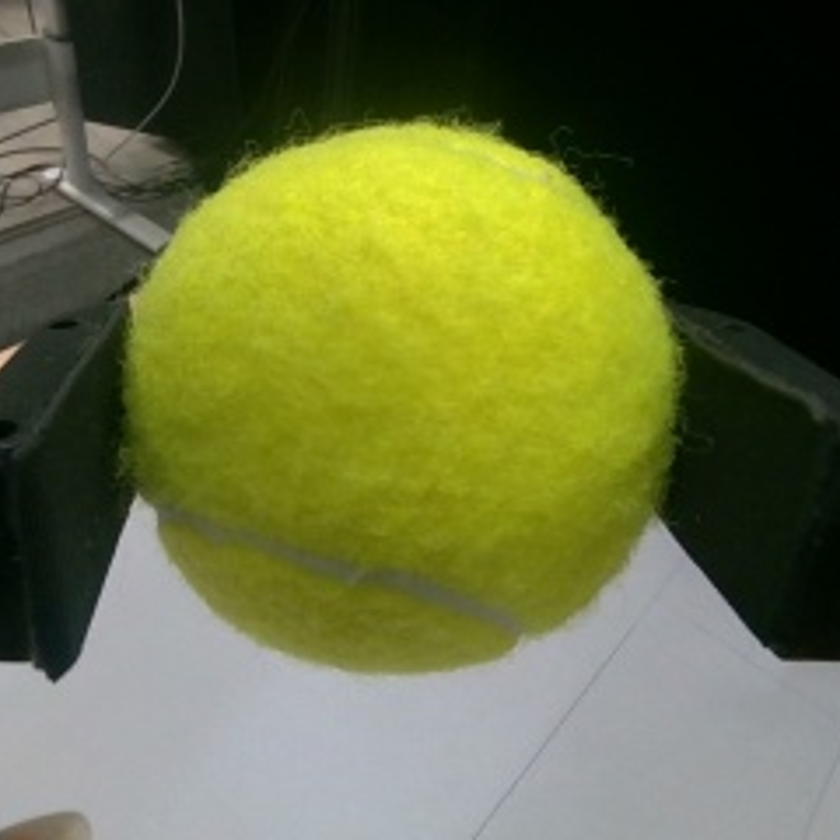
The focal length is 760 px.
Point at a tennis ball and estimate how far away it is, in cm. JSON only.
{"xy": [404, 372], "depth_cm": 8.1}
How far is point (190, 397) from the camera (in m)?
0.090
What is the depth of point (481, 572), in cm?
8.5
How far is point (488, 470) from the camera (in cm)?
8.1
